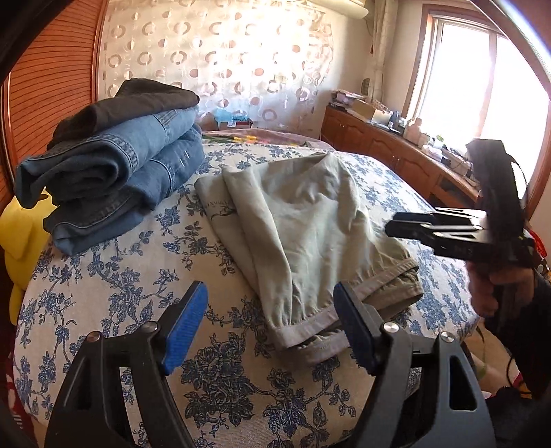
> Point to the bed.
(x=114, y=296)
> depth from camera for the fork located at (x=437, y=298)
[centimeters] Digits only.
Not visible.
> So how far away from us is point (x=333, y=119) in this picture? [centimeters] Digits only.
196
